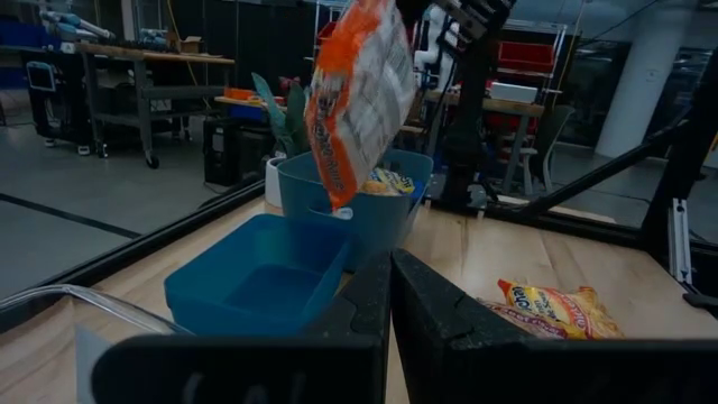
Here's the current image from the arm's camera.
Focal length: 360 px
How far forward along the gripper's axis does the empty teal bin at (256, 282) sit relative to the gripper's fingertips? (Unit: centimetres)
Still 28.2 cm.
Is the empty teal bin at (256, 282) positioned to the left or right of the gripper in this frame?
Easy: left.
